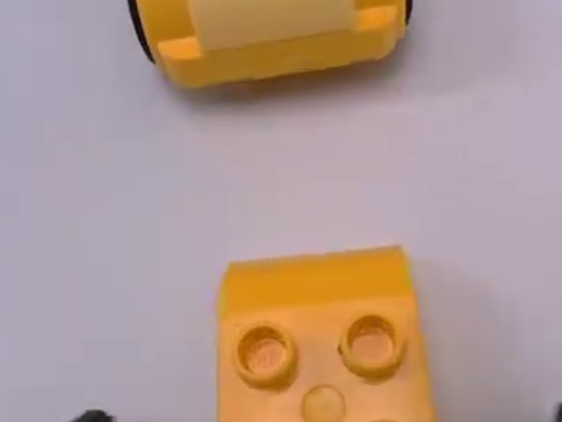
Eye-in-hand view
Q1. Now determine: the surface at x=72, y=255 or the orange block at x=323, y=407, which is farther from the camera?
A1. Probably the surface at x=72, y=255.

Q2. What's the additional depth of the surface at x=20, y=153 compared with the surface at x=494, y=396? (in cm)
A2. I'd say 4.3cm.

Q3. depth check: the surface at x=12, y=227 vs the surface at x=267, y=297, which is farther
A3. That would be the surface at x=12, y=227.

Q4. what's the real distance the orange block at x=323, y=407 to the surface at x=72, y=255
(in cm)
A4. roughly 7.0cm

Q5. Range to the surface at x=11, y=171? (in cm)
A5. I'd estimate 14.4cm.

